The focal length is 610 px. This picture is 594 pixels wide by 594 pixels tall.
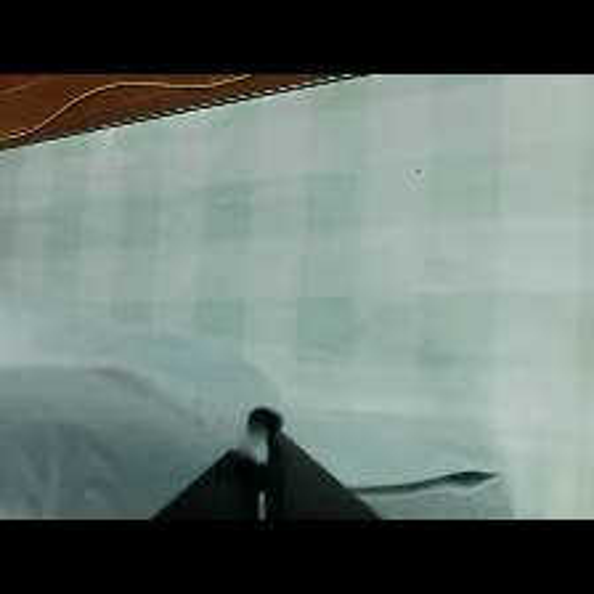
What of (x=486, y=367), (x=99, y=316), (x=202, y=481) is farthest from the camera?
(x=99, y=316)

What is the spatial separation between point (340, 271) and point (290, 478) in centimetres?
23.5

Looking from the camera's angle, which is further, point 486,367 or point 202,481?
point 486,367

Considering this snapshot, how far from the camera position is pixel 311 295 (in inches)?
14.98

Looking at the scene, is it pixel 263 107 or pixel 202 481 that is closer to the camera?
pixel 202 481

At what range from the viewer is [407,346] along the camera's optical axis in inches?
13.67

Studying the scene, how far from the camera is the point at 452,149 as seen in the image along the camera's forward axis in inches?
13.52

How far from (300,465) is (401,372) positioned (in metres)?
0.198

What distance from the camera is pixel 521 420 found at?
1.029ft

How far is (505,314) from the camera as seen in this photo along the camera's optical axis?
32.3cm

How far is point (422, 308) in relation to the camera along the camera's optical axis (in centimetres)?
34.5

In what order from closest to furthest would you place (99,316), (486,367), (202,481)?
1. (202,481)
2. (486,367)
3. (99,316)

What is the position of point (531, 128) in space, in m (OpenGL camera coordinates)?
(0.146, 0.108, -0.326)

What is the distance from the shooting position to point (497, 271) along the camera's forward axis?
0.327 m

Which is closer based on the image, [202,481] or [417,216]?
[202,481]

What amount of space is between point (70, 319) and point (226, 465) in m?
0.351

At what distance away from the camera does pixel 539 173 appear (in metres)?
0.320

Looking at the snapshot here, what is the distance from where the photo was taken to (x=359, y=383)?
0.360 metres

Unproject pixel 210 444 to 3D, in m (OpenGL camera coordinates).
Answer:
(-0.032, -0.077, -0.408)

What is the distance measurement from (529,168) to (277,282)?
0.521 feet

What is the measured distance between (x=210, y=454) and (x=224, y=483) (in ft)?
0.867

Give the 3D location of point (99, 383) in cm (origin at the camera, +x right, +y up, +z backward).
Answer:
(-12.0, -4.0, -46.2)

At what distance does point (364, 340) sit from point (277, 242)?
0.089 metres
